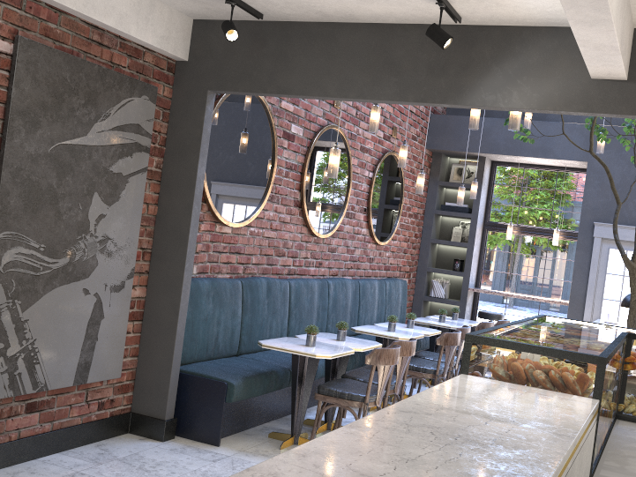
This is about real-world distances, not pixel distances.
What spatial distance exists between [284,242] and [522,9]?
377 centimetres

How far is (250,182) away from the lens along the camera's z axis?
6790 millimetres

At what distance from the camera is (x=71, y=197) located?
4.86 m

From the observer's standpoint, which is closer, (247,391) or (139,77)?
(139,77)

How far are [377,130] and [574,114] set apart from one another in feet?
6.98

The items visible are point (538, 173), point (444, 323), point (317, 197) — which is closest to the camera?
point (317, 197)

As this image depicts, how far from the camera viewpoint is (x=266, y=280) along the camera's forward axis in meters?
7.00

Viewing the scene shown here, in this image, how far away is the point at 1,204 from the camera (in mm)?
4395

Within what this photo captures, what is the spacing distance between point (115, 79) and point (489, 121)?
673cm

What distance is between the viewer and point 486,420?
2.12 metres

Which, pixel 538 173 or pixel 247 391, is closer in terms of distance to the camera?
pixel 247 391

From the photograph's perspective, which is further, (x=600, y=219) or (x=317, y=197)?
(x=600, y=219)

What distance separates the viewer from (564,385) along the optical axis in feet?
8.97

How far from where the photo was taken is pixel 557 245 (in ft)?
35.3

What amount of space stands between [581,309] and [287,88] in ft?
20.7

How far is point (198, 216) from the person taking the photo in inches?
223

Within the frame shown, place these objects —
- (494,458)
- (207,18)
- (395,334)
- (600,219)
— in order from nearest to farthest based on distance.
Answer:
(494,458) → (207,18) → (395,334) → (600,219)

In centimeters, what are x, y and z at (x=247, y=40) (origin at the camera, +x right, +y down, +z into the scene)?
(-48, -137, 546)

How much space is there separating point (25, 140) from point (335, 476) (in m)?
3.60

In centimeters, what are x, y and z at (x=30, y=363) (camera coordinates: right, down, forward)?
(-170, 74, 472)

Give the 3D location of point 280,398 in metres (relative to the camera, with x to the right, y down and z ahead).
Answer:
(-0.32, 1.36, 6.63)

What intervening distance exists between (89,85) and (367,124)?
181 inches

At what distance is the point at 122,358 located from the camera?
5.48 metres
